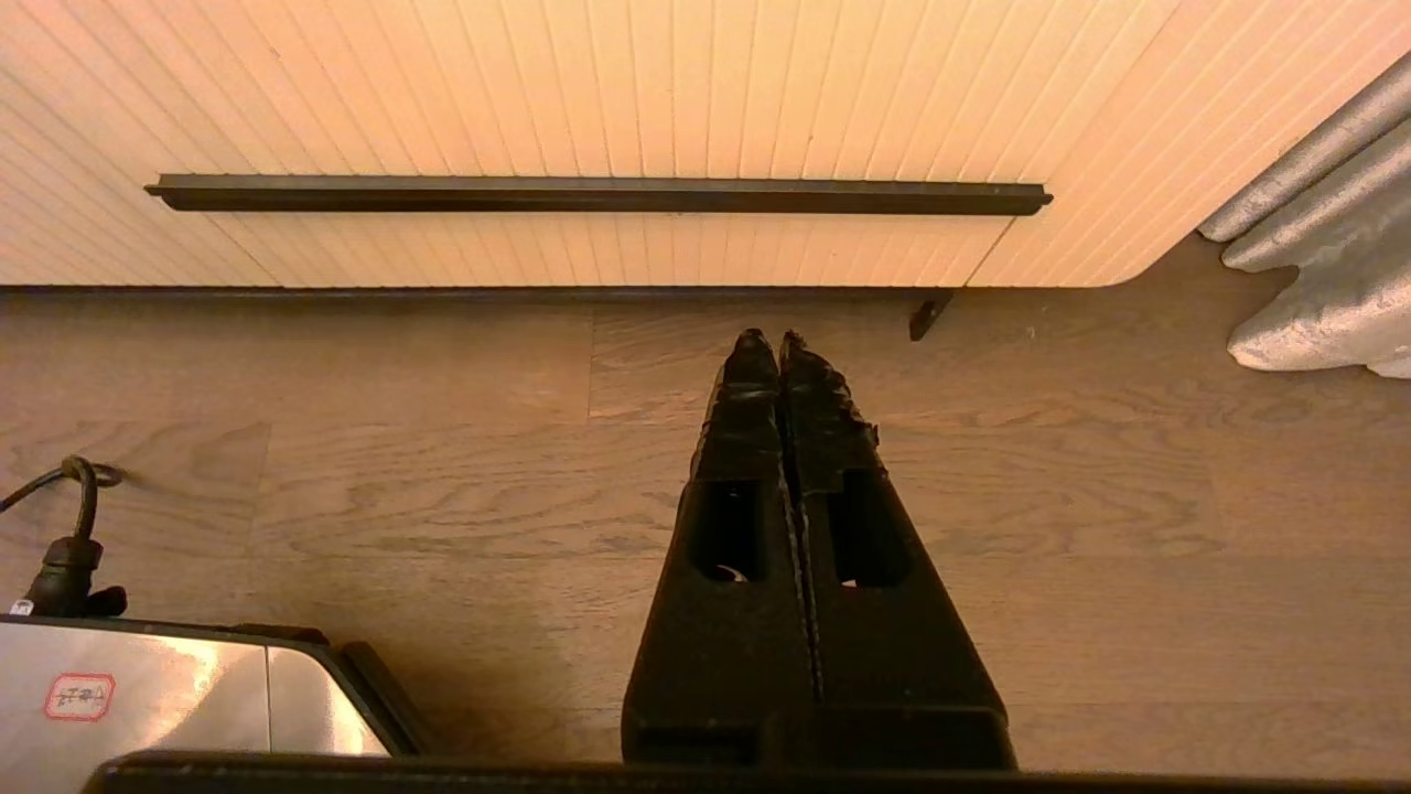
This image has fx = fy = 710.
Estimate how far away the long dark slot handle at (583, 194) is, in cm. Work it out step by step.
Real span ~ 66.1 cm
Endpoints: (149, 193), (1053, 197)
Span in the image = sqrt((1053 - 149)**2 + (197 - 193)**2) = 904 px
Distance from the camera = focal length * real span / span in the image = 710 * 66.1 / 904 = 51.9 cm
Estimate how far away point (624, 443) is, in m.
0.77
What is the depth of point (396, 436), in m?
0.78
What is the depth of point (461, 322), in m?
0.82
